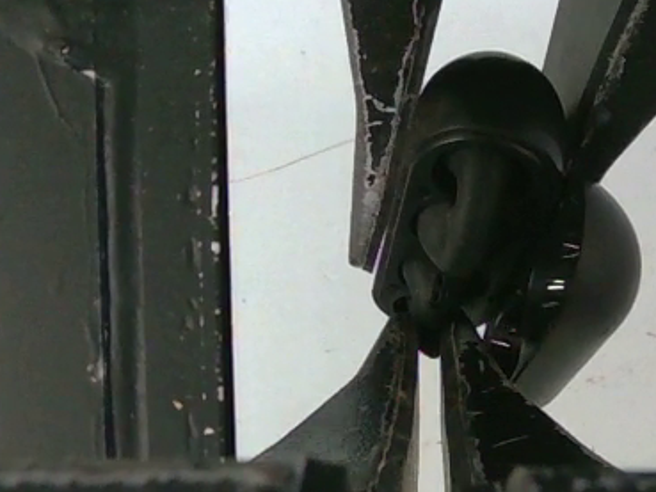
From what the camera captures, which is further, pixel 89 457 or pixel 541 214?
pixel 89 457

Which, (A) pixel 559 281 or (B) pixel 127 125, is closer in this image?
(A) pixel 559 281

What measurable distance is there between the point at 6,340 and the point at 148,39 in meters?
0.171

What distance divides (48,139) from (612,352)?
0.311m

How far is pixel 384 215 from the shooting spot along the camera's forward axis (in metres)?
0.134

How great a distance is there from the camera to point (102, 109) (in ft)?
1.341

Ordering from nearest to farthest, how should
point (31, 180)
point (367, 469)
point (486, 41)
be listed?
point (367, 469)
point (486, 41)
point (31, 180)

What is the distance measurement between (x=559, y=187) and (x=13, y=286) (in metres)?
0.365

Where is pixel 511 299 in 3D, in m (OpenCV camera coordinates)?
(0.029, 0.008, 0.119)

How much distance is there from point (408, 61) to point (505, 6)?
299mm

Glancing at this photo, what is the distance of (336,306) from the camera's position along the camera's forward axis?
0.402 meters

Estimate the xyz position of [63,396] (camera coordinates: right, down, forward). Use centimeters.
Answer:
(-13.4, 7.8, 41.6)

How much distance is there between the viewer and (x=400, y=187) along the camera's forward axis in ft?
0.402

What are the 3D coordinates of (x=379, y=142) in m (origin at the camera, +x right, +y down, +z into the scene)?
(0.009, -0.017, 0.125)

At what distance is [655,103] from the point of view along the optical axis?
0.110 metres

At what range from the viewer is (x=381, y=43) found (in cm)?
11.2

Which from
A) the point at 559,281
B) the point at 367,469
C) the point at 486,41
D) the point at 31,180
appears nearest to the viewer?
the point at 367,469

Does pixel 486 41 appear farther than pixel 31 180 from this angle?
No

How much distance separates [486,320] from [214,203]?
0.295m

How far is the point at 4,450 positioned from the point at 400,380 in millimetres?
372

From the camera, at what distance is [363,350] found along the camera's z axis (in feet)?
1.315

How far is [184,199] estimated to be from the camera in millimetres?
406

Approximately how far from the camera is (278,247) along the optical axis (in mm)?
404
